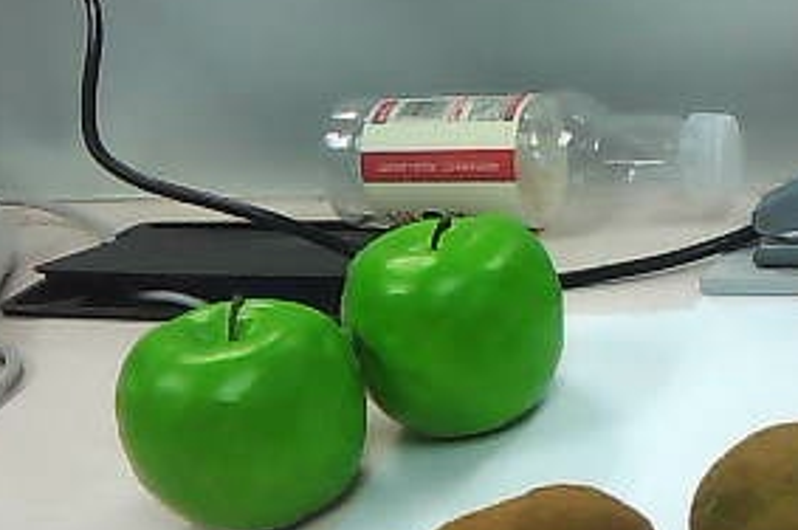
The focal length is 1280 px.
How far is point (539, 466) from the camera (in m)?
0.442
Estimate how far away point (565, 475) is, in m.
0.433
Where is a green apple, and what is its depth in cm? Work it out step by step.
Location: (238, 393)
Endpoints: (117, 415), (365, 415)
Size in the image = 365 - 117 = 248 px
True size: about 7.9 cm
Depth = focal length * true size / size in the image = 1280 * 7.9 / 248 = 40.8 cm
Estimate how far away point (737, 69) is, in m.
0.599
